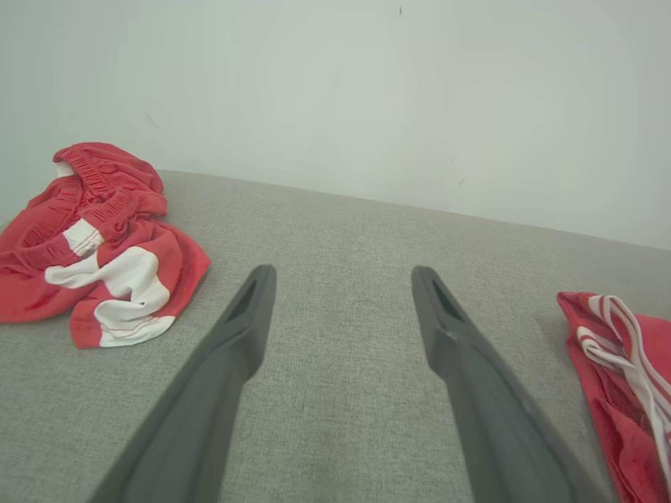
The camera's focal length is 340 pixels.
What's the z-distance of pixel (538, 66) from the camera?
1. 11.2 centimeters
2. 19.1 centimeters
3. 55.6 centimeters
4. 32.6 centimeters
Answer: 3
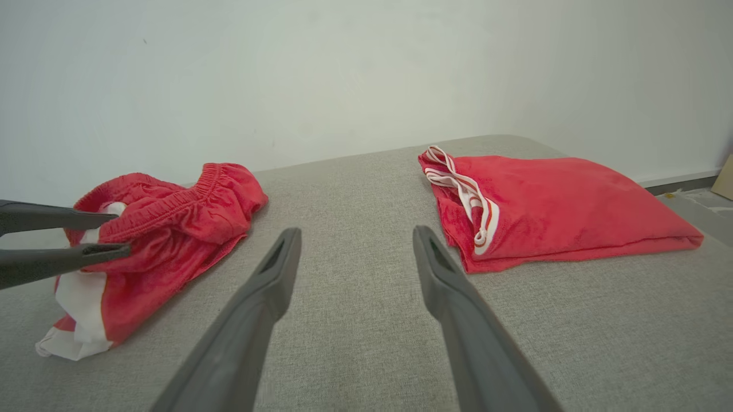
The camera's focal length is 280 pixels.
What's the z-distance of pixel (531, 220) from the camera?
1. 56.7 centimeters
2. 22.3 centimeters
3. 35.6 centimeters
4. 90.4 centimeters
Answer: 2
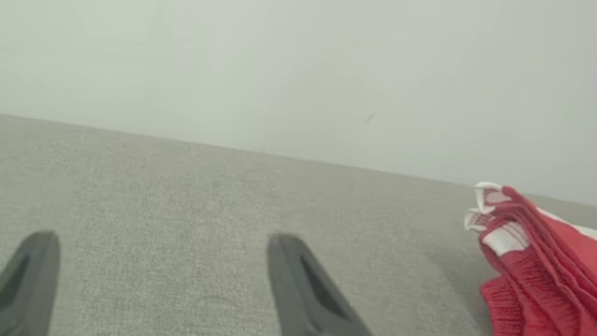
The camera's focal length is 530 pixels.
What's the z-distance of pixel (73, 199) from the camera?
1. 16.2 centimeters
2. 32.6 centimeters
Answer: 2
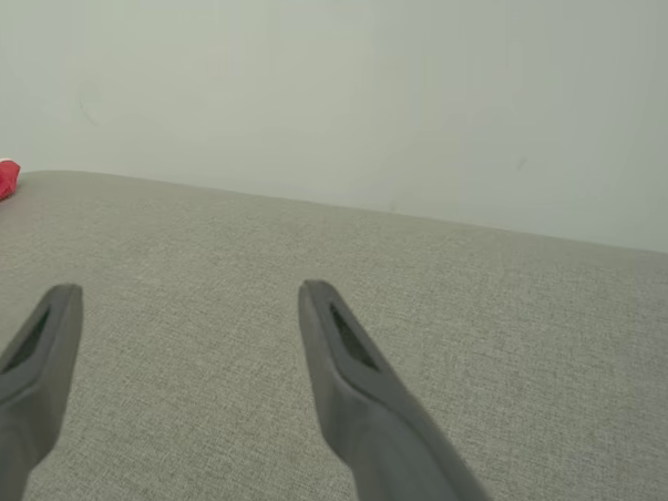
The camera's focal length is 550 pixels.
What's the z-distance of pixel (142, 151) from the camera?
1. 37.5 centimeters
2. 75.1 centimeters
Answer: 2
